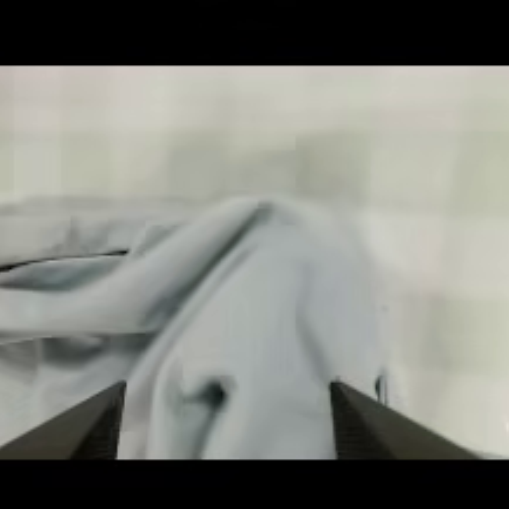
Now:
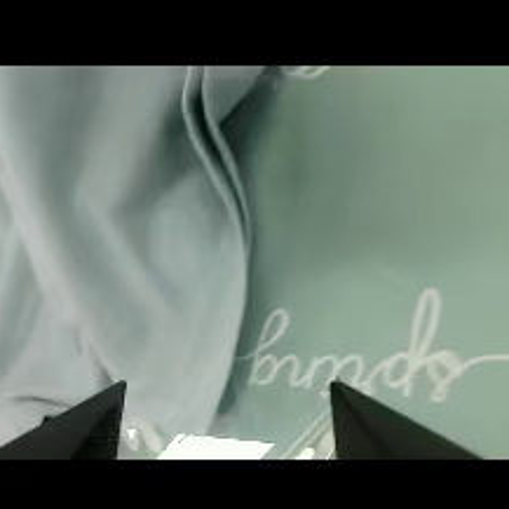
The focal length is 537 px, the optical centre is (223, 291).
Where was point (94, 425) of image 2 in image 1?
on the gripper
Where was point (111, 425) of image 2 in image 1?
on the gripper
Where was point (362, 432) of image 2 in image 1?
on the gripper
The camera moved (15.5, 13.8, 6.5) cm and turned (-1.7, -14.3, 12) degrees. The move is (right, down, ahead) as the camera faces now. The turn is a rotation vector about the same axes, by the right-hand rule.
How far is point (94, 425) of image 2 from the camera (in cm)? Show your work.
Same point in image 1: it moves with the camera, so can't triangulate
Depth by eye ≈ 15.8 cm
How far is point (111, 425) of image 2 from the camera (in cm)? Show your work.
Same point in image 1: it moves with the camera, so can't triangulate
Depth by eye ≈ 17.5 cm
